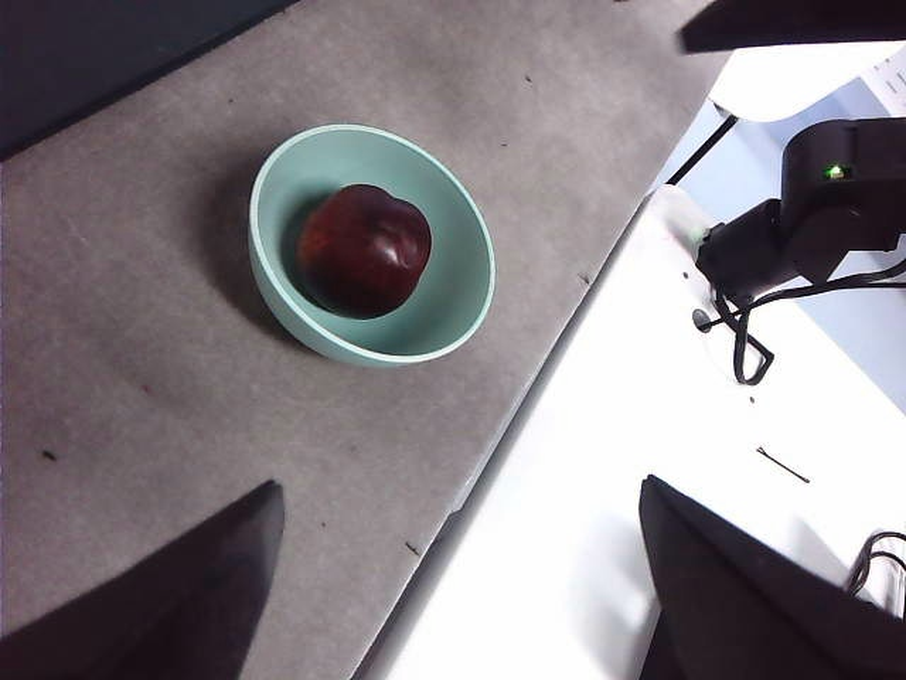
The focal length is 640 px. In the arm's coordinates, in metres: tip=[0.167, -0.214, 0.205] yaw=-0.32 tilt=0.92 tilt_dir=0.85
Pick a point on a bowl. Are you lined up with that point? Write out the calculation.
Bowl: at (453, 318)
Where the gripper would land, going straight down: (267, 588)
Gap right in the picture: about 0.066 m
Gap up in the picture: about 0.125 m
Picture right, in the arm's axes = (cos(yaw), sin(yaw)) = (cos(-0.32), sin(-0.32)) = (0.949, -0.315)
Picture up, in the arm's axes = (-sin(yaw), cos(yaw)) = (0.315, 0.949)
Move = gap right * picture right + gap up * picture up = 0.066 * (0.949, -0.315) + 0.125 * (0.315, 0.949) = (0.102, 0.098) m
Goal = tip + move = (0.167, -0.214) + (0.102, 0.098) = (0.269, -0.116) m
Distance to move = sqrt(0.102^2 + 0.098^2) = 0.141 m
Lined up (within 0.02 m)? 0.141 >= 0.02, so no
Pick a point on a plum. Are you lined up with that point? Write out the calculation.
Plum: at (364, 247)
Where the gripper would land, going straight down: (267, 588)
Gap right in the picture: about 0.012 m
Gap up in the picture: about 0.138 m
Picture right, in the arm's axes = (cos(yaw), sin(yaw)) = (cos(-0.32), sin(-0.32)) = (0.949, -0.315)
Picture up, in the arm's axes = (-sin(yaw), cos(yaw)) = (0.315, 0.949)
Move = gap right * picture right + gap up * picture up = 0.012 * (0.949, -0.315) + 0.138 * (0.315, 0.949) = (0.055, 0.127) m
Goal = tip + move = (0.167, -0.214) + (0.055, 0.127) = (0.222, -0.087) m
Distance to move = sqrt(0.055^2 + 0.127^2) = 0.138 m
Lined up (within 0.02 m)? 0.138 >= 0.02, so no
